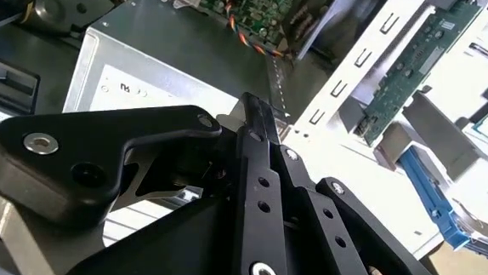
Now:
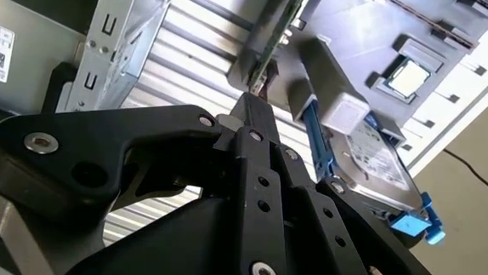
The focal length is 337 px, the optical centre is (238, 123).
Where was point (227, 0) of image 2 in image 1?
hidden
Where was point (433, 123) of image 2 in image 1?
out of view
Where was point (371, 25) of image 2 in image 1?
[467, 78]
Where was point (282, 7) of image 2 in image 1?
[389, 63]
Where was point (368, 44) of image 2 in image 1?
[462, 94]
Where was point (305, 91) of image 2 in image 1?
[403, 137]
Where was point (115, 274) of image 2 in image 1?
on the gripper
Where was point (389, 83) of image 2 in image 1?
[478, 128]
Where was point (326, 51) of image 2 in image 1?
[433, 105]
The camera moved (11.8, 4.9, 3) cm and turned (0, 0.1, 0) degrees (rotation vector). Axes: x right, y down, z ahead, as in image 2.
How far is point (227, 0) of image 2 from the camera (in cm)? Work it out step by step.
Same point in image 1: hidden, so can't triangulate
Depth by eye ~ 33.5 cm
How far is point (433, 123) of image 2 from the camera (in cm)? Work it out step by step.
Same point in image 1: out of view, so can't triangulate
Depth by eye ~ 41.0 cm
